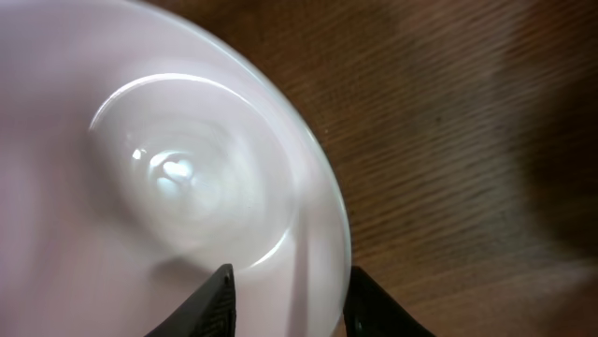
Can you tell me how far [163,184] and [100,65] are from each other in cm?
4.8

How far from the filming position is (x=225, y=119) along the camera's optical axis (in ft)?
0.35

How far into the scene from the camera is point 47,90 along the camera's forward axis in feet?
0.34

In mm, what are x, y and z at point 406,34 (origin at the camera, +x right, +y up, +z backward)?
(36, 43, -98)

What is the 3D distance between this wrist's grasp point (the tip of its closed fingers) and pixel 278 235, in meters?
0.03

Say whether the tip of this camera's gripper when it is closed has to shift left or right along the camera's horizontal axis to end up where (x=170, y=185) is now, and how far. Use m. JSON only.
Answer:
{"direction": "left", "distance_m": 0.050}

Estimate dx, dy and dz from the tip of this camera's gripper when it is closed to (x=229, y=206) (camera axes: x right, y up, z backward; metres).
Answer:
(-0.027, 0.019, -0.026)

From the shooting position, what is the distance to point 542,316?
12.8cm

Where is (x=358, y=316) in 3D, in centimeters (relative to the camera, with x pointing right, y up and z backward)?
(1.6, -3.7, -7.6)

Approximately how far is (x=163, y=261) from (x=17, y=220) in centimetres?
5.8

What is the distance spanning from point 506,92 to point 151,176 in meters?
0.13

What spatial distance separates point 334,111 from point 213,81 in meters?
0.04

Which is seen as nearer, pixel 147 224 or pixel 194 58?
pixel 194 58

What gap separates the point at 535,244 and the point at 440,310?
47mm

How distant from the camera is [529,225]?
11.5 centimetres

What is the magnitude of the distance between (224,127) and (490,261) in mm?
118

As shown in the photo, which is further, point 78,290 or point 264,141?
point 78,290

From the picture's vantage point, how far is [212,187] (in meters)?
0.12

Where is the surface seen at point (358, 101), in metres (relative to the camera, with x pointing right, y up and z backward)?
(0.022, 0.023, -0.107)

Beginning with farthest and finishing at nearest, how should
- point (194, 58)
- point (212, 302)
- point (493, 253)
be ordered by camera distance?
point (493, 253) → point (194, 58) → point (212, 302)

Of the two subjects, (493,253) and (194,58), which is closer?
(194,58)

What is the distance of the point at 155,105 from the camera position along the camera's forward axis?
110mm

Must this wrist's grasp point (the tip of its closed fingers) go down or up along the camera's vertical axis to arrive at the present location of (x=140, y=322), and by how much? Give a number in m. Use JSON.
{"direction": "down", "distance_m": 0.034}

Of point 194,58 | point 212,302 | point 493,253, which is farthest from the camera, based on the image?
point 493,253

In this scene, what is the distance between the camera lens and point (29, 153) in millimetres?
115

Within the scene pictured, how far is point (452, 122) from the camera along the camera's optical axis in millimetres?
106

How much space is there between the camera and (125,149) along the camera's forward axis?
11.9cm
